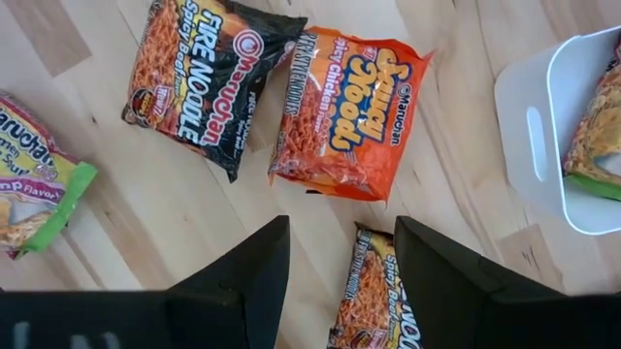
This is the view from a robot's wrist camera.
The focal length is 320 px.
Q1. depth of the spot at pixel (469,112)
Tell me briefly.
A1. Approximately 11.2 inches.

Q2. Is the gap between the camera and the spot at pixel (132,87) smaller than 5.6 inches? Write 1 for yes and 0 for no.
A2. 0

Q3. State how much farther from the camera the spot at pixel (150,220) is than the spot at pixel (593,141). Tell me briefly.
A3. Close to 2.6 inches.

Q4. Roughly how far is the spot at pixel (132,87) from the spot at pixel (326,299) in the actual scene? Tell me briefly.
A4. Straight line: 10.6 inches.

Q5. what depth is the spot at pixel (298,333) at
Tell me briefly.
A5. 13.4 inches.

